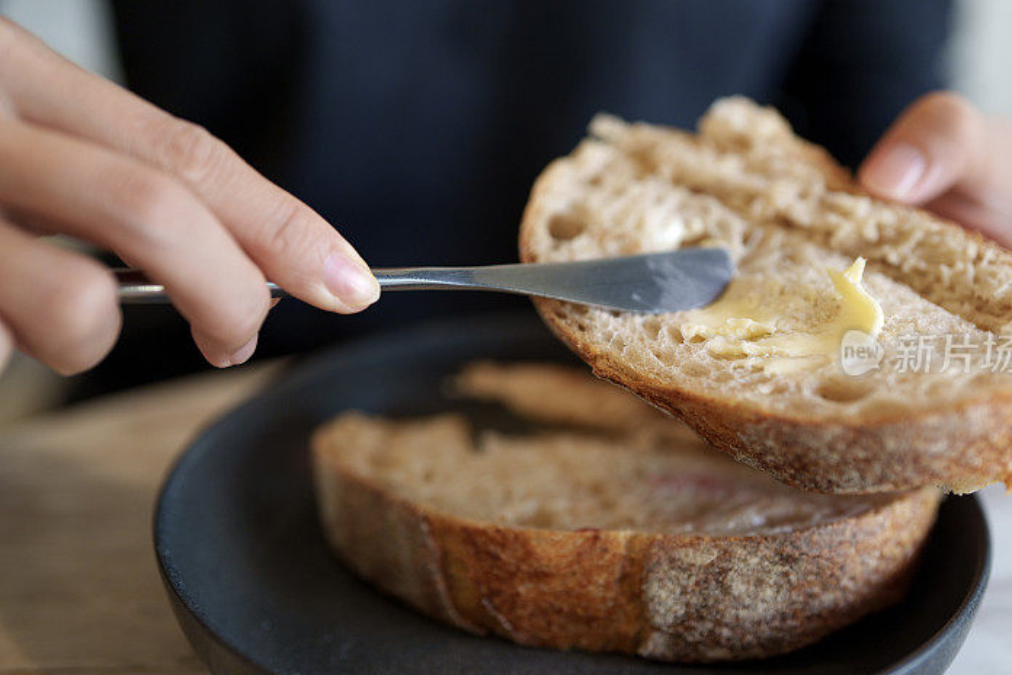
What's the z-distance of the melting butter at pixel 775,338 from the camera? 9.7 in
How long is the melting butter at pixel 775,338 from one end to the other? 1.7 in
